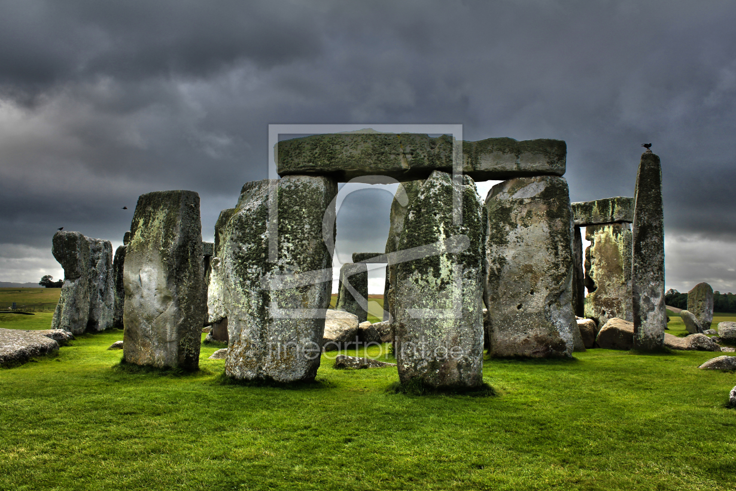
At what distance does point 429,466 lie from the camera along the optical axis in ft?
11.9

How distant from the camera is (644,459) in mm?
3806

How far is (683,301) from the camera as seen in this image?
26.8 m

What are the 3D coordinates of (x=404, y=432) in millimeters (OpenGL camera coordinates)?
(336, -1709, -4358)

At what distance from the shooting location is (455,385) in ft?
18.5

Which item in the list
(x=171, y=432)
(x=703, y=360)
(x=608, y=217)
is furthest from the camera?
(x=608, y=217)

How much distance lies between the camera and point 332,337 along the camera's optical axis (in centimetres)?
1026

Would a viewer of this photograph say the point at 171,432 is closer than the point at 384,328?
Yes

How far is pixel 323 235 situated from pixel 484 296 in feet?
14.5

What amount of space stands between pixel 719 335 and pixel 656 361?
6516mm

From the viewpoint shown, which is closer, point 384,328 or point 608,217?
point 384,328

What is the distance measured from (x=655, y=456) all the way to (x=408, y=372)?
2.60 meters

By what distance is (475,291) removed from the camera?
5.83 meters

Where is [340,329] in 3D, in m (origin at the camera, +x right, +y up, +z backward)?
(-0.62, -1.86, -10.52)

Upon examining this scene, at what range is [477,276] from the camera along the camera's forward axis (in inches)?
231

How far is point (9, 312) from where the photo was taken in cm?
1694

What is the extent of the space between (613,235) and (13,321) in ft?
62.8

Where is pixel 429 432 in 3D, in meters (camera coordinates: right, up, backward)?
(0.56, -1.71, -4.38)

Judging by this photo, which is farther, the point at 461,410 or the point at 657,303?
the point at 657,303

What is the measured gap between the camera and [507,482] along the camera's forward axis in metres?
3.37

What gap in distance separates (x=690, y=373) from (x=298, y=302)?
598 cm

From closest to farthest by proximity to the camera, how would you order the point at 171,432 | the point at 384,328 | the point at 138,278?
the point at 171,432, the point at 138,278, the point at 384,328

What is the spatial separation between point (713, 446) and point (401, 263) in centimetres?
348
